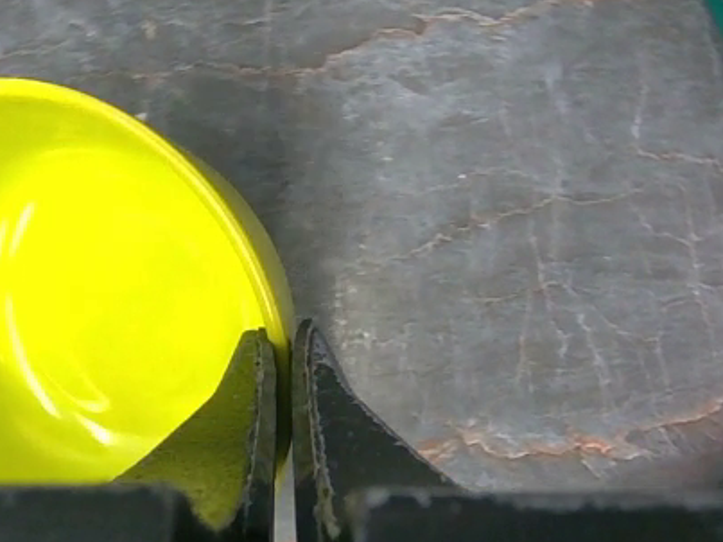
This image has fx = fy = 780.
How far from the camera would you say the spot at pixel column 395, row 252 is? 222 mm
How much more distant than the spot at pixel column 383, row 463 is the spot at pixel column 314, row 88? 132 mm
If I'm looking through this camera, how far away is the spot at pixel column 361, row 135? 219 mm
